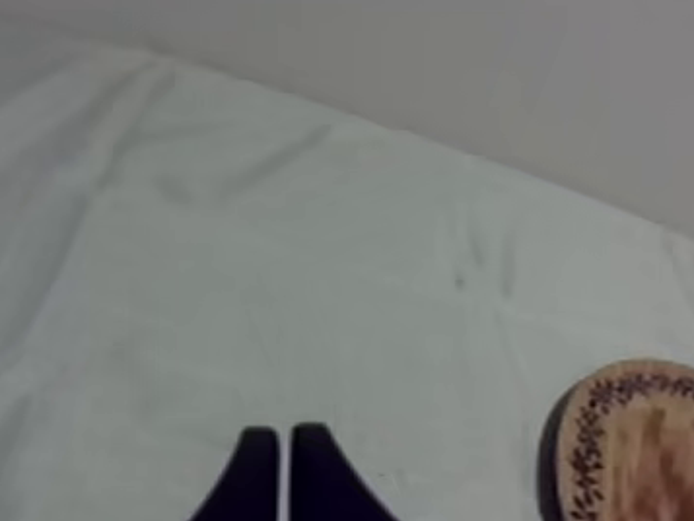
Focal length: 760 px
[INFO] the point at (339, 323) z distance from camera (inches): 17.2
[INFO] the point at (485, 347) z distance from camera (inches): 18.2
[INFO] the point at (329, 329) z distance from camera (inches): 17.1
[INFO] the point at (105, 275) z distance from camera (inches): 16.2
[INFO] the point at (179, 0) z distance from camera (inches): 25.0
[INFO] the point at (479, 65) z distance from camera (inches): 26.0
